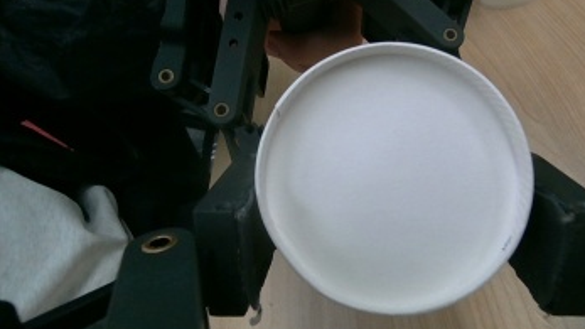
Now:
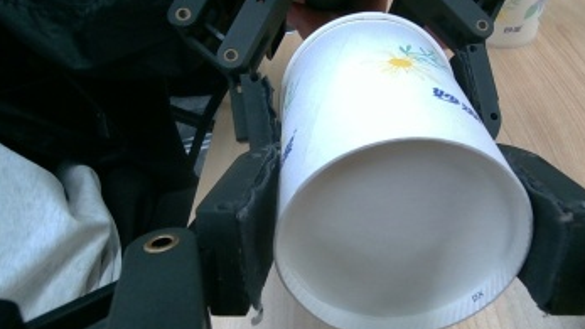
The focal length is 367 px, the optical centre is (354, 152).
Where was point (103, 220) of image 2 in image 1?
[120, 236]
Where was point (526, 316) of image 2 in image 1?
hidden
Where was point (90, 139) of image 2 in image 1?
[102, 158]
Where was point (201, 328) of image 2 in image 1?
on the gripper
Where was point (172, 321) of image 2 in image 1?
on the gripper
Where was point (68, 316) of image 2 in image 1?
on the gripper
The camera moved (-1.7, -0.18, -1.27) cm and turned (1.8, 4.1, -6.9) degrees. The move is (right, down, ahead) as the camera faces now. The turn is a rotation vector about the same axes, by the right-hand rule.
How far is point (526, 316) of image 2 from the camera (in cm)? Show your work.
Match in image 1: hidden, so can't triangulate
Estimated depth ≈ 18.9 cm
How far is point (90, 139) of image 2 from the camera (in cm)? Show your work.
Match in image 1: (102, 158)
Lens distortion: small
Without the rotation = (102, 158) rotated by (-1.8, -4.1, 6.9) degrees = (62, 137)
Parallax in x = 62 - 90 = -28 px
Pixels from centre = 62 - 354 = -292 px
Depth = (focal length · move right - pixels from centre · move ahead) / parallax = (367 · (-1.7) - (-292) · (-1.27)) / (-28) = (-623.9 - 370.84) / (-28) = -994.74 / (-28) = 35.5 cm
